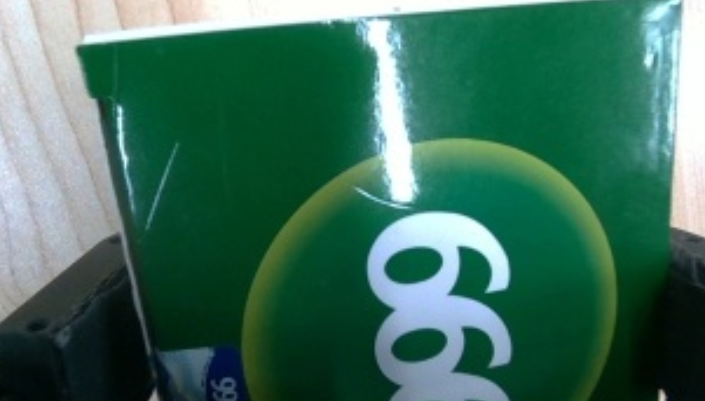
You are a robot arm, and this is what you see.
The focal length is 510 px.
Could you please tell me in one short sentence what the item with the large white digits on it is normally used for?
It is normally used for packaging and holding a product.

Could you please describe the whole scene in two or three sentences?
A glossy green box fills most of the view, with large white digits inside a yellow-green ring and a bright streak of reflected light. Black gripper jaws are visible on either side of it. Behind it is a pale surface with a wood grain.

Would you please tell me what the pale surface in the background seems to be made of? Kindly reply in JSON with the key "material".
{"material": "wood"}

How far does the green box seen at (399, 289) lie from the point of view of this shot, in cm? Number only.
6.1

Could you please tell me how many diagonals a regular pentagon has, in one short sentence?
A regular pentagon has five diagonals.

